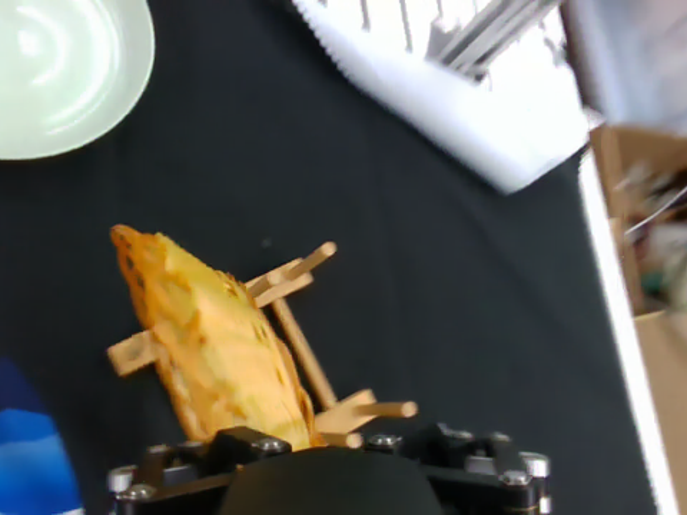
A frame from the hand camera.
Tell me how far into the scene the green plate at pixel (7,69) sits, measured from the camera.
18.3 inches
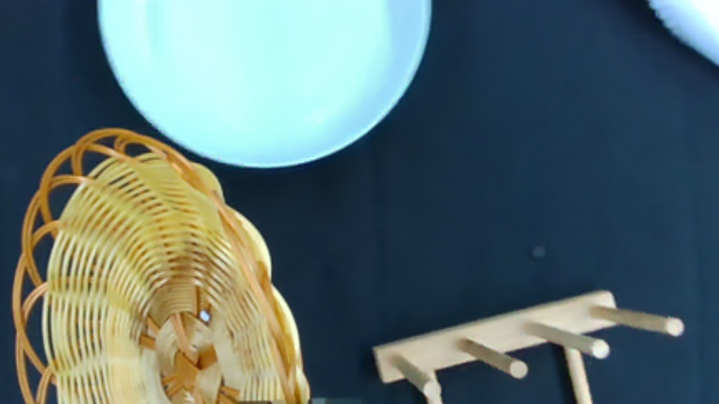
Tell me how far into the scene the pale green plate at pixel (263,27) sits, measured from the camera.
18.8 inches
